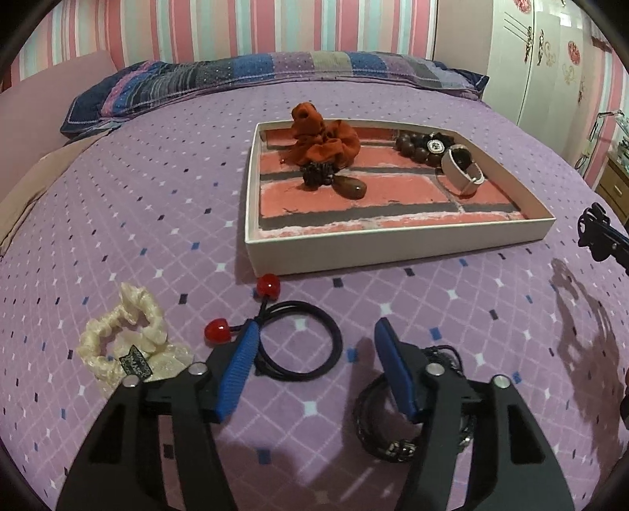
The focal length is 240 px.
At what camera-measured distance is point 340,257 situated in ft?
0.507

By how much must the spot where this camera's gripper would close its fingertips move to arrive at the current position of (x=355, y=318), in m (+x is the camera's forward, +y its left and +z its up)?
(0.010, -0.024, -0.002)

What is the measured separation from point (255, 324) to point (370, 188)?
18.2 cm

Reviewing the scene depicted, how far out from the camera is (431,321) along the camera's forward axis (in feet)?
0.450

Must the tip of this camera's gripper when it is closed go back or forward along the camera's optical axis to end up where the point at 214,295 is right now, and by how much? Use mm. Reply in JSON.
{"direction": "forward", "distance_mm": 20}

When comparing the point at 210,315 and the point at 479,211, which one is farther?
the point at 479,211

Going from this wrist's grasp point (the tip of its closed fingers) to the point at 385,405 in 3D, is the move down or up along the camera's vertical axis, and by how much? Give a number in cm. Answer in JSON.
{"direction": "down", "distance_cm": 4.1}

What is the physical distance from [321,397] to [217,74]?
108.6 cm

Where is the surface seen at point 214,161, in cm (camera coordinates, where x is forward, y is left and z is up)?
(28.7, 13.5, 12.9)

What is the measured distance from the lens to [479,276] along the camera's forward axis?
160 millimetres

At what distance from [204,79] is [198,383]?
1.078m

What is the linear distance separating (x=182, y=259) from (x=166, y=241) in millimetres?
34

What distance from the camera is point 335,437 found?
0.095 metres

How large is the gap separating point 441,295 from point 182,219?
0.755 ft

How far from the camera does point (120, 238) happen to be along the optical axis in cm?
18.8

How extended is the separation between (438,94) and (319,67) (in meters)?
0.546

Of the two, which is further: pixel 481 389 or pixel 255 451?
pixel 255 451

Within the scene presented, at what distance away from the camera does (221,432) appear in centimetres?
9.3

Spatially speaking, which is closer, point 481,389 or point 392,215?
point 481,389

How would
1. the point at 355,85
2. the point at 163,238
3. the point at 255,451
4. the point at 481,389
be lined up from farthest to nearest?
the point at 355,85 > the point at 163,238 > the point at 255,451 > the point at 481,389

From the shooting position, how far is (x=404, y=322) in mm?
138

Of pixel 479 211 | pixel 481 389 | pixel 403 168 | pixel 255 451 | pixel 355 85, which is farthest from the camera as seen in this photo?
pixel 355 85

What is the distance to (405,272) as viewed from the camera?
164mm

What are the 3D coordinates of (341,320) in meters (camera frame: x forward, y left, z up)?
(0.140, -0.016, -0.037)

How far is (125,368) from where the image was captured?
3.56 inches

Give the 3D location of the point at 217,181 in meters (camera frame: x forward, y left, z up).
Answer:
(0.252, 0.112, 0.087)

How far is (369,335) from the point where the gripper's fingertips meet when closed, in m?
0.034
